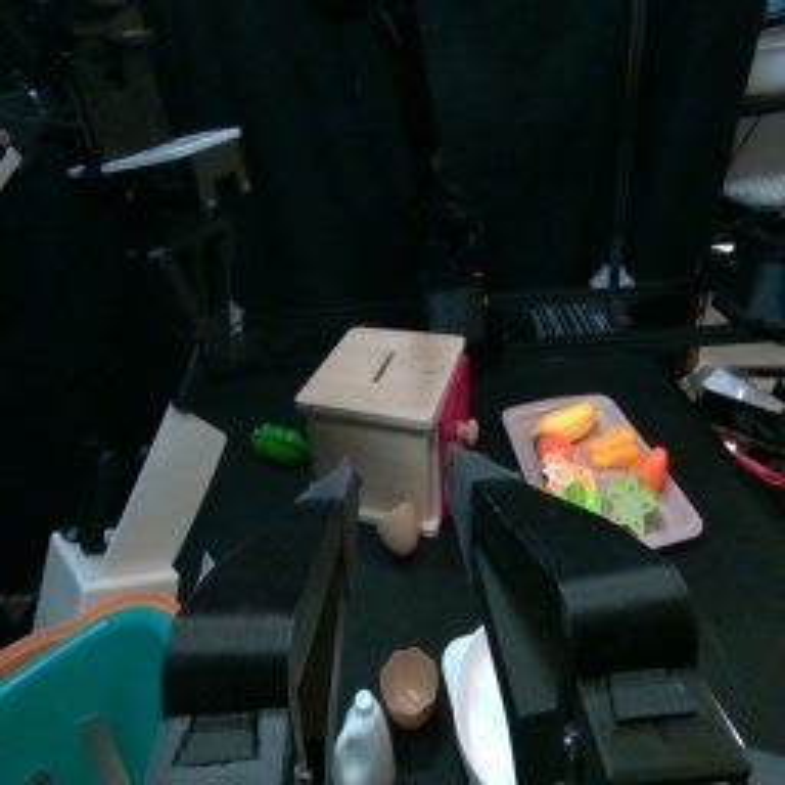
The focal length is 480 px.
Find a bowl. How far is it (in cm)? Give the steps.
Location: (409, 676)
Endpoints: (381, 688), (436, 688)
Size in pixels = 436 - 381 = 55 px
Real size ~ 4.2 cm
Distance from the camera = focal length * real size / size in pixels = 480 * 4.2 / 55 = 36.7 cm
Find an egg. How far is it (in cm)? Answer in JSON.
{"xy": [400, 528], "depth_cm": 47.0}
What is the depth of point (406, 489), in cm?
49.6
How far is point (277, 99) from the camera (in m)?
0.817
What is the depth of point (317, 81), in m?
0.818
